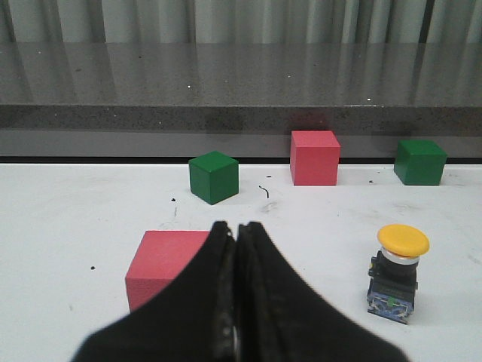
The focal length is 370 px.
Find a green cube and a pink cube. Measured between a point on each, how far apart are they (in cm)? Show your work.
Green cube: at (213, 171), depth ~ 46.0 cm
Pink cube: at (315, 148), depth ~ 49.4 cm
Difference in the image plane ~ 13.7 cm
Depth difference = 49.4 - 46.0 = 3.4 cm
Straight-line distance = sqrt(difference in the image plane**2 + depth difference**2) = sqrt(13.7**2 + 3.4**2) = 14.1 cm
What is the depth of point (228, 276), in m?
0.091
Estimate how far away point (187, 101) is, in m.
0.568
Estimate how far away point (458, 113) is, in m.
0.540
